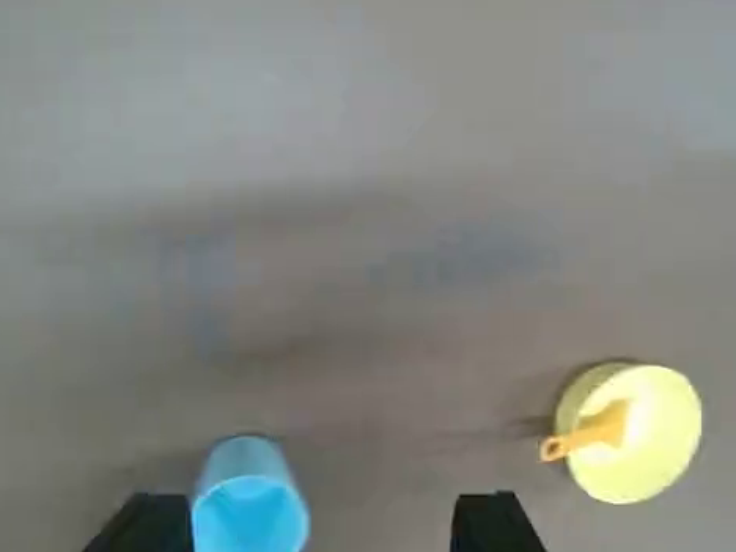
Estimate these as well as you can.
Point 236,123 has a depth from the camera of 41.0 cm.
The estimated depth of point 733,538 from the camera is 57.5 cm.
The photo places point 464,456 at a depth of 49.3 cm.
The distance between the camera and point 579,345 comes out to 49.8 cm.
The camera sees point 362,11 at a depth of 41.5 cm.
